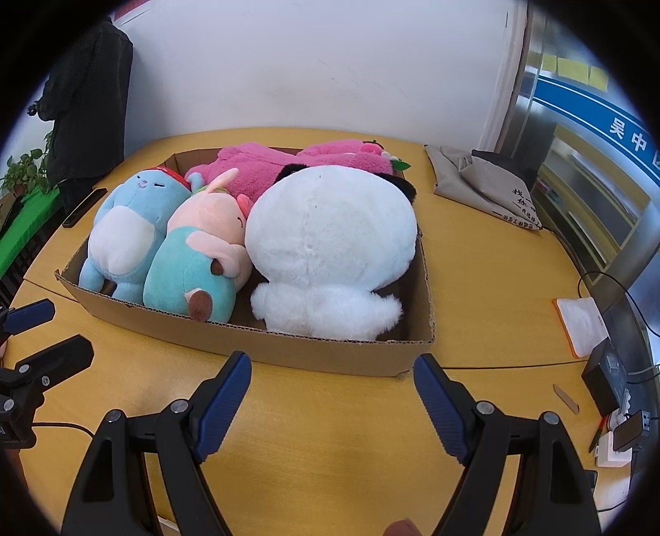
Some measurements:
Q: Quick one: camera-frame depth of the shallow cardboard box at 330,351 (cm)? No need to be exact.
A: 19
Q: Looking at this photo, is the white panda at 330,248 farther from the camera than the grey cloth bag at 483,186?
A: no
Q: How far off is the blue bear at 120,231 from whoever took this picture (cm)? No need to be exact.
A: 22
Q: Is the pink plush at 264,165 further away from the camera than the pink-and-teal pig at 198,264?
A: yes
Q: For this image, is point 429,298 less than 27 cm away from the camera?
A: yes
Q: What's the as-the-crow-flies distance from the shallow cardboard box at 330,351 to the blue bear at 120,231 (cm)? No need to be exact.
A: 27
